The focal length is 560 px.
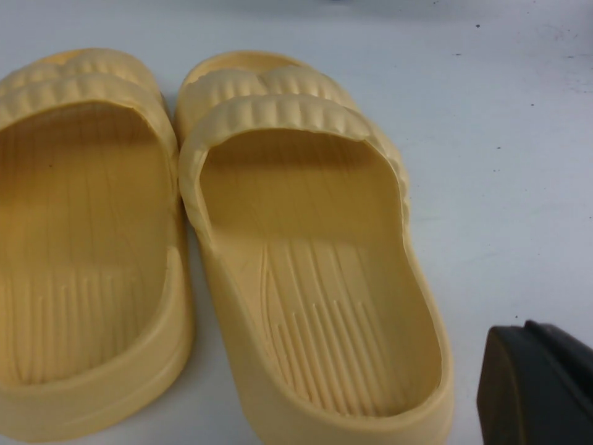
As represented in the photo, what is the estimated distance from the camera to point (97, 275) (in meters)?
0.245

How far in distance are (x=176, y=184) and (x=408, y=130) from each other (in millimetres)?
147

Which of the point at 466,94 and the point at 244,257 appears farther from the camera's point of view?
the point at 466,94

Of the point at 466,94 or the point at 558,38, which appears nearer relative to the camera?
the point at 466,94

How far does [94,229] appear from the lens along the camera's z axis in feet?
0.871

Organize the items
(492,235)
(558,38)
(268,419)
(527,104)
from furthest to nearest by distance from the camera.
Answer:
(558,38)
(527,104)
(492,235)
(268,419)

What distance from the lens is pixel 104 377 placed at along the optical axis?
19.5cm

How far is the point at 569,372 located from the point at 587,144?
0.270m

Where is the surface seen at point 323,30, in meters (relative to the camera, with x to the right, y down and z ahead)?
(0.020, -0.144, 0.420)

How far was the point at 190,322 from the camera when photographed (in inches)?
9.01

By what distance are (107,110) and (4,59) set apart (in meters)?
0.126

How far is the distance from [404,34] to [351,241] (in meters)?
0.223

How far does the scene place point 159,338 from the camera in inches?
8.12

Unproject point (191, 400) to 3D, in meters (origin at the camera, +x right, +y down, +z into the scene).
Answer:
(-0.041, 0.069, 0.217)

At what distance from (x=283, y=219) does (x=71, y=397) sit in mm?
121

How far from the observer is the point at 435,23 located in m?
0.428

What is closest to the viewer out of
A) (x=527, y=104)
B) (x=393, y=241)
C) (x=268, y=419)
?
(x=268, y=419)

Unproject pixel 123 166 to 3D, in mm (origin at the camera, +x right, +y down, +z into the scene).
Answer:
(-92, -30, 299)

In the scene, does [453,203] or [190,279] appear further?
[453,203]

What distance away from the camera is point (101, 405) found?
19.8cm

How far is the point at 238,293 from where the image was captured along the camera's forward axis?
0.229 meters

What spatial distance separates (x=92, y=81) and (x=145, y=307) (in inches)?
4.25

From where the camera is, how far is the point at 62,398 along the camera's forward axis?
0.633 ft
